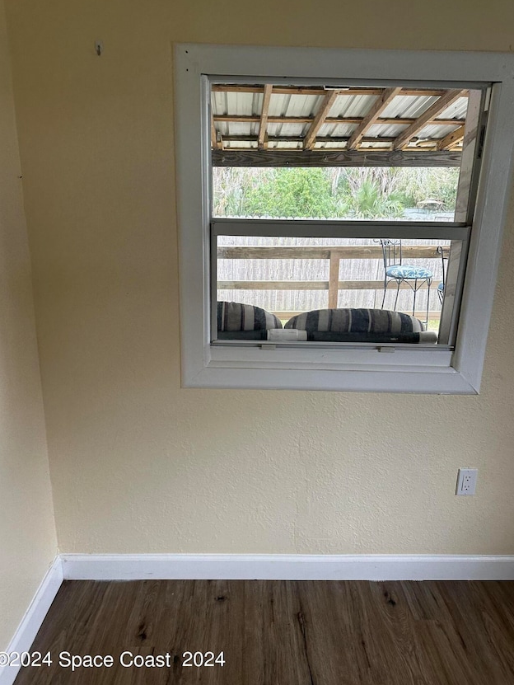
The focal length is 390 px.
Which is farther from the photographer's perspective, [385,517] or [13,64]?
[385,517]

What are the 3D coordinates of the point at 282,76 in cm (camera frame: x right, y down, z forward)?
(8, -84, 124)

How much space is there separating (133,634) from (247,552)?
1.59 ft

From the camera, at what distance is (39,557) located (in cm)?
144

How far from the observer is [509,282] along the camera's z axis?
4.52ft

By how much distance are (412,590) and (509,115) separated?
1771mm

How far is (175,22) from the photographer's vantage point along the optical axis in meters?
1.19

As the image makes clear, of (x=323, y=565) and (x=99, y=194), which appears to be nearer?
(x=99, y=194)

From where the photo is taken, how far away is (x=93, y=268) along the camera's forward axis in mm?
1352

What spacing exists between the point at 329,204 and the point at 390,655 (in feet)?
5.13

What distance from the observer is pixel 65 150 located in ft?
4.14

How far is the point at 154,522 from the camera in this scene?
1568mm

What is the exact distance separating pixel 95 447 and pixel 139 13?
4.81 feet

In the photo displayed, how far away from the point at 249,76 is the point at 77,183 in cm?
66

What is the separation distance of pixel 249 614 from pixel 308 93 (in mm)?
1874

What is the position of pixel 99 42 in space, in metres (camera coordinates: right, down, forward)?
(-0.49, -0.92, 1.20)

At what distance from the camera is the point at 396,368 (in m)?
1.47

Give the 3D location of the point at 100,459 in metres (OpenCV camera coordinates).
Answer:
(-0.61, 0.45, 1.52)

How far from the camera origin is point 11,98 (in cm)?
121

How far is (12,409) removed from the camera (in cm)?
127

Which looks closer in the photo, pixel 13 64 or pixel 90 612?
pixel 13 64
